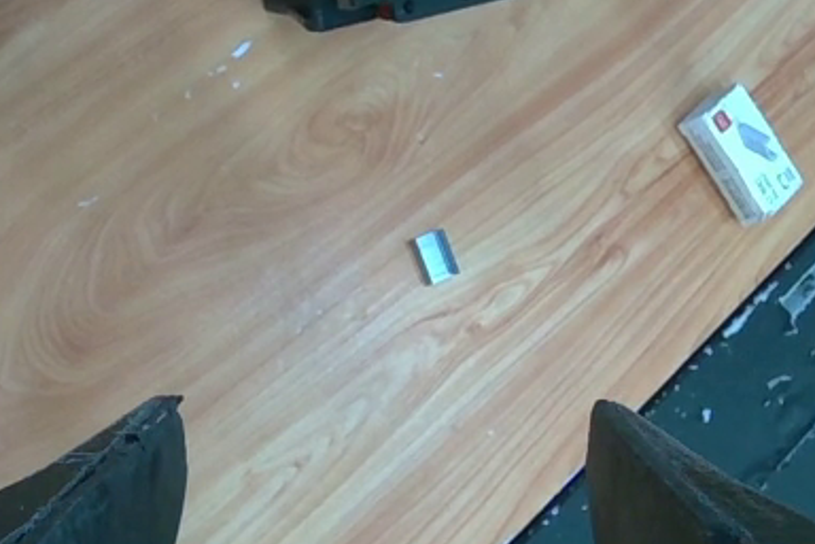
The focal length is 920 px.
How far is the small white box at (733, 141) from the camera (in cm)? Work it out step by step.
Actual span ≈ 5.6 cm
Opposite edges: (709, 103), (778, 210)
Span in pixels = sqrt((778 - 709)^2 + (210 - 103)^2) = 127 px
Depth = focal length * actual span / span in pixels = 920 * 5.6 / 127 = 40.6 cm
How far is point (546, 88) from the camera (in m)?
0.382
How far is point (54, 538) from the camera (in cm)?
9.0
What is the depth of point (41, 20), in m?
0.312
